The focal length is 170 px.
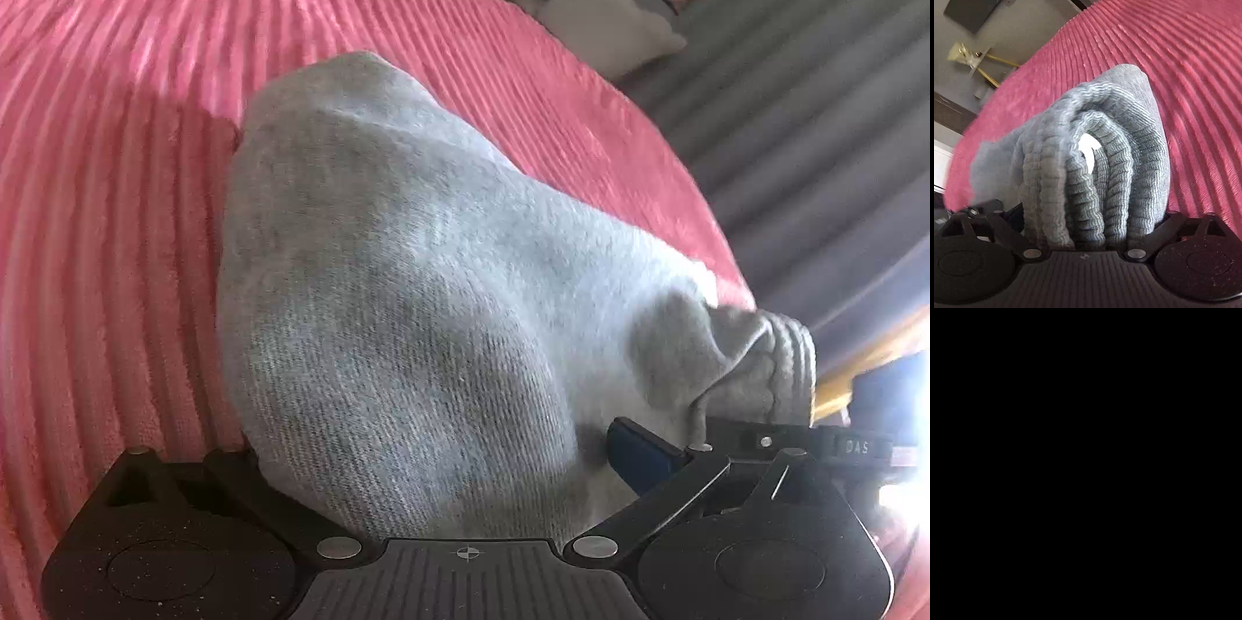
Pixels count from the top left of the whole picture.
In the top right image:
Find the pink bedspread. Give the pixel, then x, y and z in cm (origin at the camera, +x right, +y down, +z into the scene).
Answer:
(1212, 106), at (10.4, -4.0, 11.9)

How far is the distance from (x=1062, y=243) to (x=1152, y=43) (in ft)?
0.77

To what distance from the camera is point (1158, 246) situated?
6.1 cm

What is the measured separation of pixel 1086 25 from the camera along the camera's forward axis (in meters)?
0.33

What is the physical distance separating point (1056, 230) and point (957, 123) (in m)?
3.50

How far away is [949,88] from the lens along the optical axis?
2.07 metres

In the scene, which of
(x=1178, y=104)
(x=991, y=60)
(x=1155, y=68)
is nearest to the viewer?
(x=1178, y=104)

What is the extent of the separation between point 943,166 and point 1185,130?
2.25 m

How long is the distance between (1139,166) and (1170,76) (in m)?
0.12

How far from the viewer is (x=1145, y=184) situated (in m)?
0.09

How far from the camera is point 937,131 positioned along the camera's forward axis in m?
2.49

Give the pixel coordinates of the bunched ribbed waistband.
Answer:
[1094,185]

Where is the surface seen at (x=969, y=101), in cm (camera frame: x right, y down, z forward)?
(-188.4, -87.3, 234.1)

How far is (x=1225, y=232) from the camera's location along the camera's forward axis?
6.2cm

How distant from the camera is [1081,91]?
8.5 centimetres

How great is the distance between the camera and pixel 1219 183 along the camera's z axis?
99 millimetres

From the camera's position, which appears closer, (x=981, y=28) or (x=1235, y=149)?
(x=1235, y=149)

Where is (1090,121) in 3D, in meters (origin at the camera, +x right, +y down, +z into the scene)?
(0.001, -0.016, 0.089)

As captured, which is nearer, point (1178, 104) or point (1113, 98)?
point (1113, 98)
